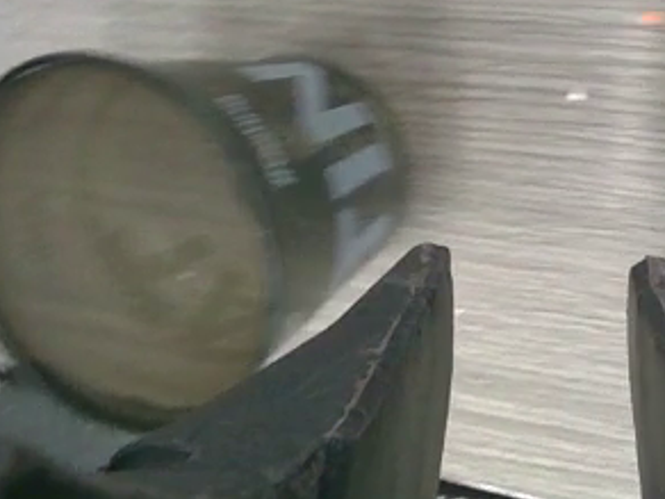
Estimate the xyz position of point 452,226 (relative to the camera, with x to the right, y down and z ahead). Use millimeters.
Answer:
(36, -7, 291)

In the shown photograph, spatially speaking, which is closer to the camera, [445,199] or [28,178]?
[28,178]

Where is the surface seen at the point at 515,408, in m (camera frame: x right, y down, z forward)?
(0.056, 0.048, 0.299)

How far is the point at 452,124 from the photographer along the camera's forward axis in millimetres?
281

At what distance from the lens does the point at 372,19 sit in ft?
0.933

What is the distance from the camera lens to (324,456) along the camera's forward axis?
78mm

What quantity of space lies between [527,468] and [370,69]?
0.426 ft

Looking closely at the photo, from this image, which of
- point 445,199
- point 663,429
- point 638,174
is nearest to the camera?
point 663,429

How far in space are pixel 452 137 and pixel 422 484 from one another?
0.587ft

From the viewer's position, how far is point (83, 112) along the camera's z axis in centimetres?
24.8

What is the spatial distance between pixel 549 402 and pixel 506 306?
32 mm

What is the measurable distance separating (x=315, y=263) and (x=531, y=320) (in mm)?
85

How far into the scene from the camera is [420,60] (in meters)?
0.280

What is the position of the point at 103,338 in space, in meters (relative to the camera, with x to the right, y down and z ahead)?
(-0.054, 0.021, 0.267)

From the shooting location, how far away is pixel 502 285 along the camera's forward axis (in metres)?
0.289

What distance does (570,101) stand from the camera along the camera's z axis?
0.854ft

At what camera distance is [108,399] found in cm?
25.3

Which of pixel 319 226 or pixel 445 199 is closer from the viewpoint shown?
pixel 319 226

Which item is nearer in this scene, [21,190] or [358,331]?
[358,331]

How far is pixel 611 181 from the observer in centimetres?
26.1

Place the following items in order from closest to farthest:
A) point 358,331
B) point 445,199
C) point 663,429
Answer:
point 663,429 → point 358,331 → point 445,199

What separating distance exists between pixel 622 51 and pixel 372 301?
155 mm
